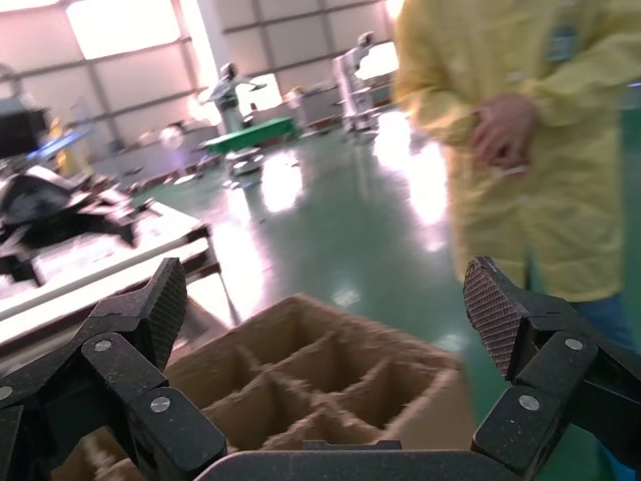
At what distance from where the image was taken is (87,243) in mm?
1569

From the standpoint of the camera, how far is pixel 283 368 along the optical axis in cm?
44.7

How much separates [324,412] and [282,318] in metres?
0.172

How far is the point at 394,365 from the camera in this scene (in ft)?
1.390

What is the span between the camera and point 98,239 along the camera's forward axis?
5.179 feet

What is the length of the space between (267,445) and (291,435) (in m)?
0.022

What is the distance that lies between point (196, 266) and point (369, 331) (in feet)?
2.927

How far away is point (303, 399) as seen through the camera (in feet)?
1.348

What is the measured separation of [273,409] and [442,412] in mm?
172

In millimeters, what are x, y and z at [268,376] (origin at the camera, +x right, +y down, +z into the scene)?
(-53, 138, 440)

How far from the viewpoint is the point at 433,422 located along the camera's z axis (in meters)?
0.359

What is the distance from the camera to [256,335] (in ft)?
1.733

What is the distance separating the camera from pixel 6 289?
1.330 metres

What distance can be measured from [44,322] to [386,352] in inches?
39.10

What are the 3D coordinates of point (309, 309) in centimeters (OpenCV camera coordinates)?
(-1.3, 8.1, 51.7)

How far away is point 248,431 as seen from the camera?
438 millimetres

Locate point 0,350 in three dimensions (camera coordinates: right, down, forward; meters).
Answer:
(-0.773, 0.265, 0.998)

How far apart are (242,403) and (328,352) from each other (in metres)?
0.105
